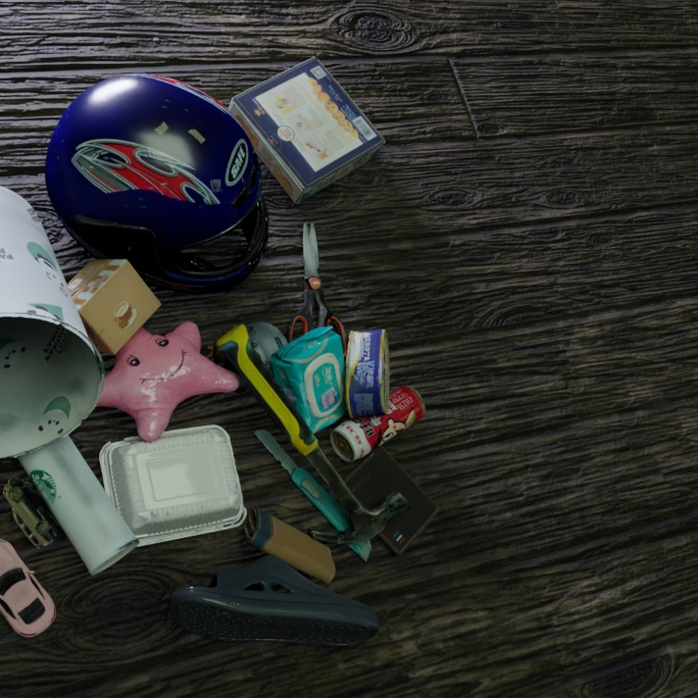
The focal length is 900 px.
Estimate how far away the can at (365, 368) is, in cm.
121.8
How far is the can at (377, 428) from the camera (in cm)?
122.8
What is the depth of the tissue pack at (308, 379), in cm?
118.8
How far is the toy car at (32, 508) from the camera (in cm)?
105.7
